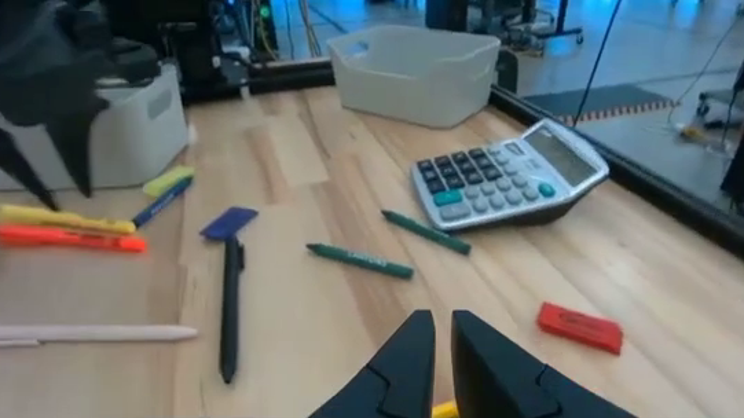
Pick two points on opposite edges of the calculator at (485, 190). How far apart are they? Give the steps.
Actual span: about 15.1 cm
Endpoints: (425, 211), (597, 153)
Span in the image = sqrt((597 - 425)^2 + (211 - 153)^2) = 182 px
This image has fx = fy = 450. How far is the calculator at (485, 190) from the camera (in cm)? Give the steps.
Depth = focal length * actual span / span in the image = 450 * 15.1 / 182 = 37.3 cm
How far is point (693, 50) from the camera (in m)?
4.225
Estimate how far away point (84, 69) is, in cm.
24.9
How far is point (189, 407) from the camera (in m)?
0.234
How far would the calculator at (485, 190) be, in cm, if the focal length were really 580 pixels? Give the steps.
Depth = focal length * actual span / span in the image = 580 * 15.1 / 182 = 48.1 cm
